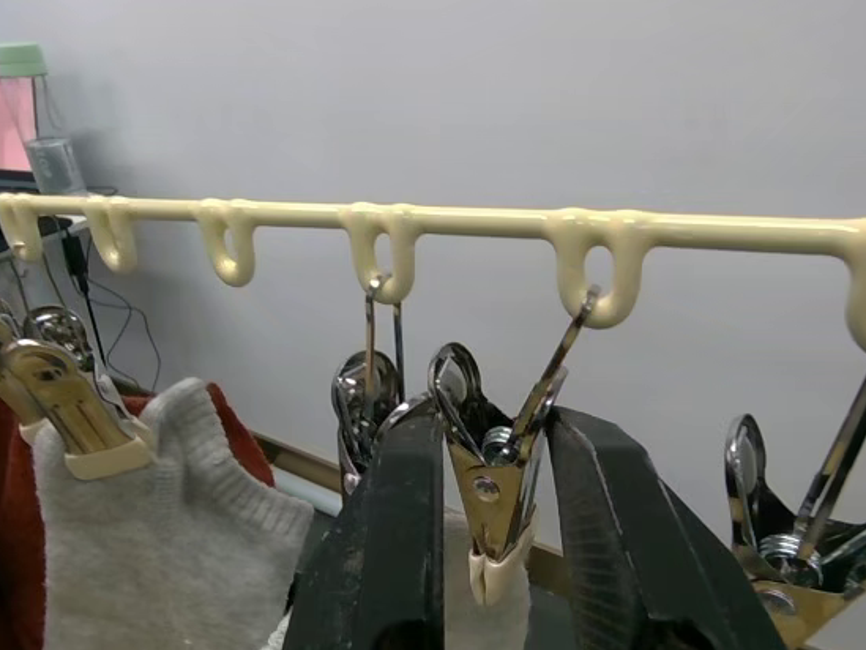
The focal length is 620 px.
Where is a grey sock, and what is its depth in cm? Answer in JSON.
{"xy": [172, 554], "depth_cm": 19.1}
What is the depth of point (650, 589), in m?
0.063
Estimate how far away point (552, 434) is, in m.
0.104
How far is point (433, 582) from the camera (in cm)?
6.4
